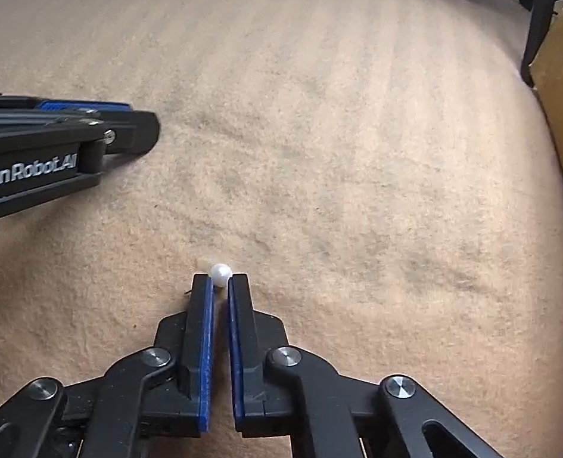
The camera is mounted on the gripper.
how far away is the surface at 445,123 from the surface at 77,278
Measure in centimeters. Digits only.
18.5

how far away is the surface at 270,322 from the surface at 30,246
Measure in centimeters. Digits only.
10.9

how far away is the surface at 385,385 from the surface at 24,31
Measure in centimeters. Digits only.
30.8

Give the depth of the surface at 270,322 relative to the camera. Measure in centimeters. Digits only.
10.2

